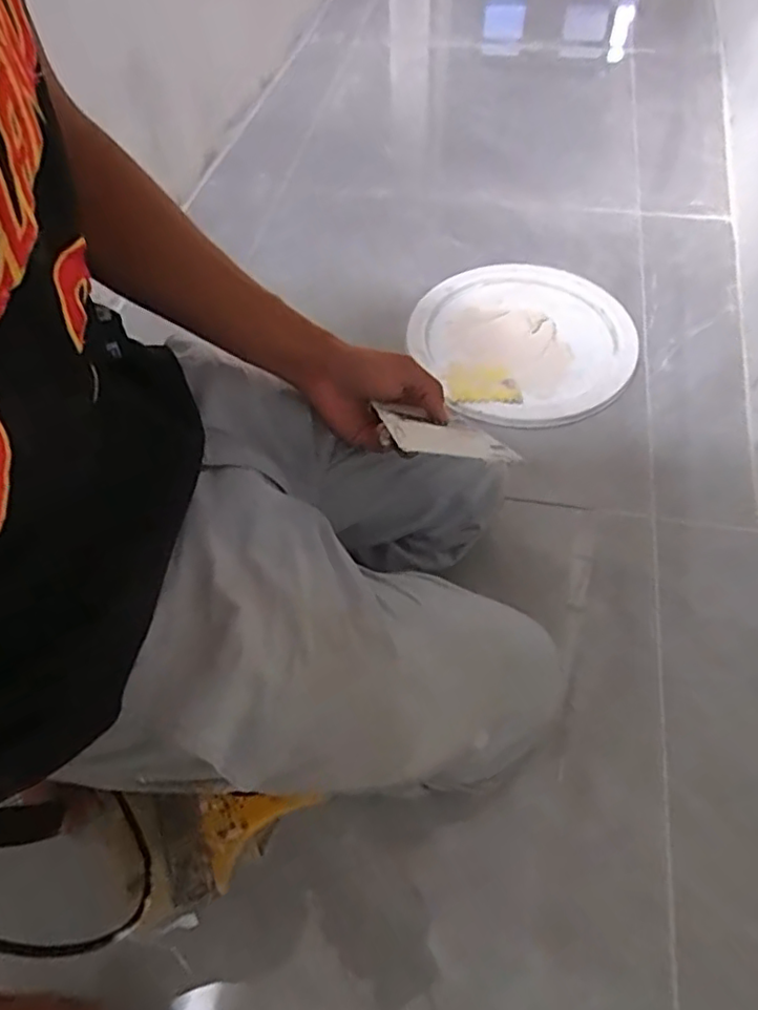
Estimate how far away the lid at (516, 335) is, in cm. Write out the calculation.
Endpoints: (405, 346), (640, 346)
Real size: about 31.3 cm
Apparent size = 640 - 405 = 235 px
Focal length: about 660 px
Depth = focal length * real size / apparent size = 660 * 31.3 / 235 = 87.9 cm
